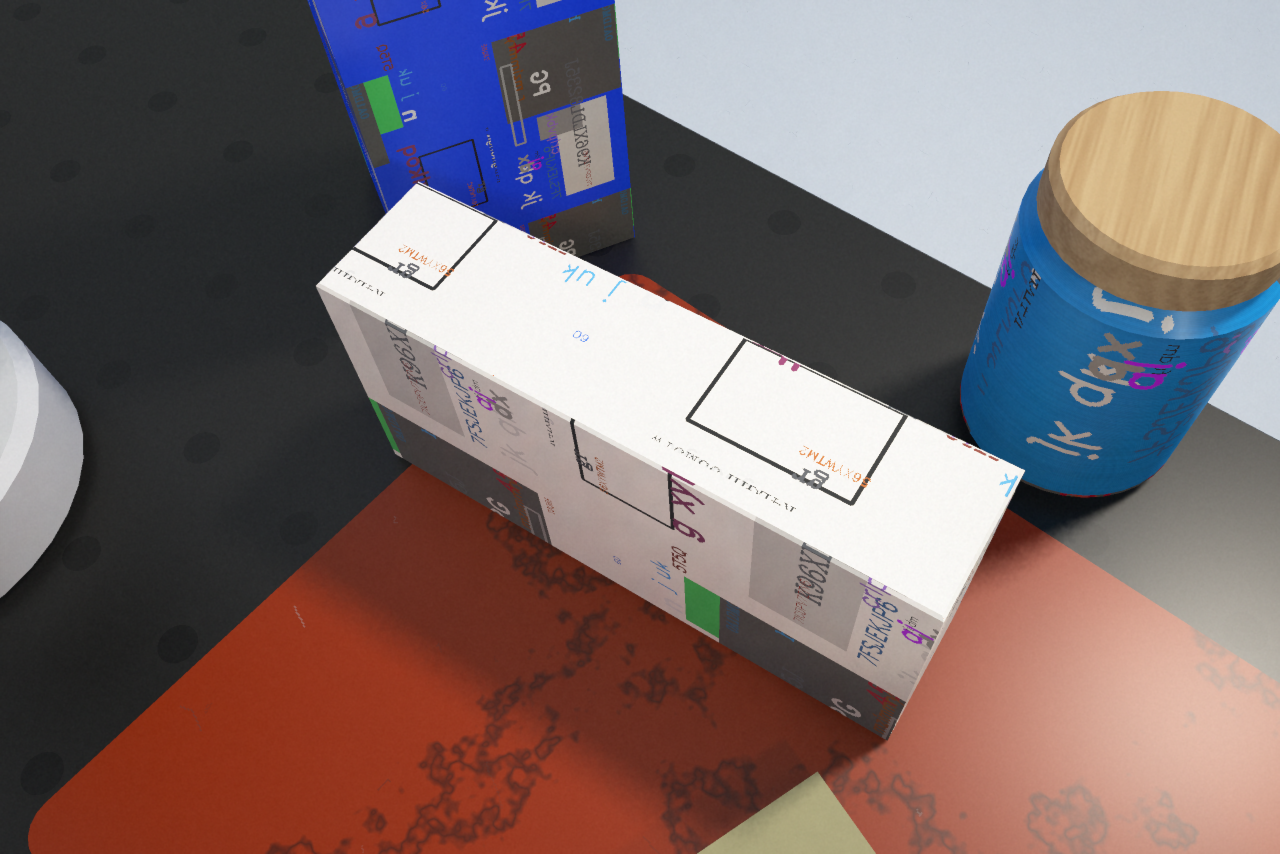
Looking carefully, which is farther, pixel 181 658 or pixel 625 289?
pixel 181 658

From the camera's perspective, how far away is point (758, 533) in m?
0.237

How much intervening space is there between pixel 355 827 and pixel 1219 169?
0.261m

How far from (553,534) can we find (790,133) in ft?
3.729

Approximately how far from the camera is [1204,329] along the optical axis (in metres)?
0.252

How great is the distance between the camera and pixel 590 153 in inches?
13.55

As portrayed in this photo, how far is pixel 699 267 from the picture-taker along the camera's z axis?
37.6 centimetres

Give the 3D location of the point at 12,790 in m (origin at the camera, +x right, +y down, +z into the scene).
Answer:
(-0.166, 0.096, 0.295)

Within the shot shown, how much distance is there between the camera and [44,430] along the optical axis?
32.3 cm

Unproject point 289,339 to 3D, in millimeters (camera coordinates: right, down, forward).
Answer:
(-116, -29, 369)

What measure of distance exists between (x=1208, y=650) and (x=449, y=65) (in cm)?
25.6

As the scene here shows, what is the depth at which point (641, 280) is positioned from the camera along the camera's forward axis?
374 millimetres

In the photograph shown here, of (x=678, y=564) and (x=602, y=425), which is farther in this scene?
(x=678, y=564)

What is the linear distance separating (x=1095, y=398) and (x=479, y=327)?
0.153 m

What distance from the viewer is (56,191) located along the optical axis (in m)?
0.411

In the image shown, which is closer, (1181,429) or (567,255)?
(567,255)

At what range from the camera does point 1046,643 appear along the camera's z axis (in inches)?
11.86

